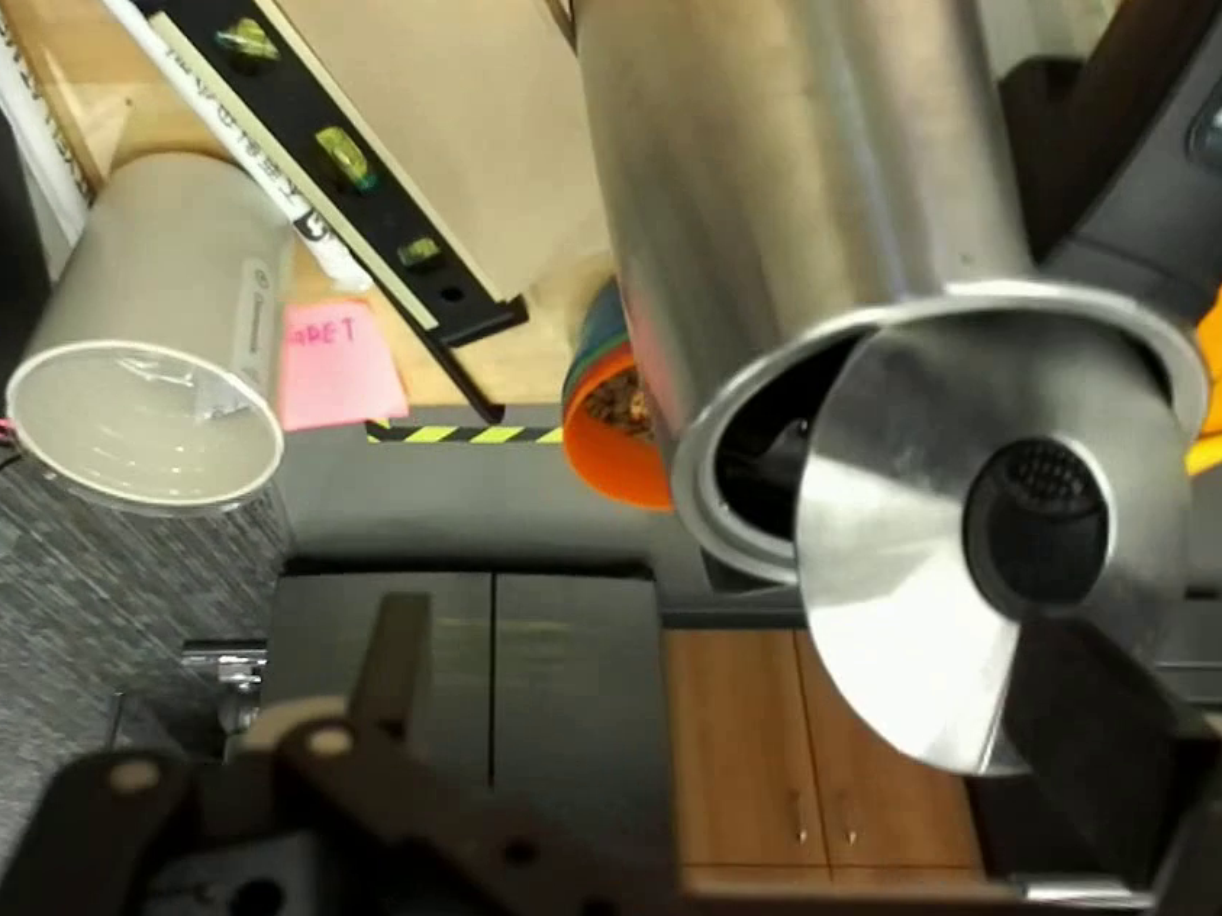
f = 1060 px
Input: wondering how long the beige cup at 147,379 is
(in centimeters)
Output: 14.2
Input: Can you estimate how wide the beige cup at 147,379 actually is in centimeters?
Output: 8.5
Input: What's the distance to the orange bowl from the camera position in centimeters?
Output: 52.7
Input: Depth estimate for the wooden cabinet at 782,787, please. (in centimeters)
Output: 256.8
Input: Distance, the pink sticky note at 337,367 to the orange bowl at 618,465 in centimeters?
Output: 15.3
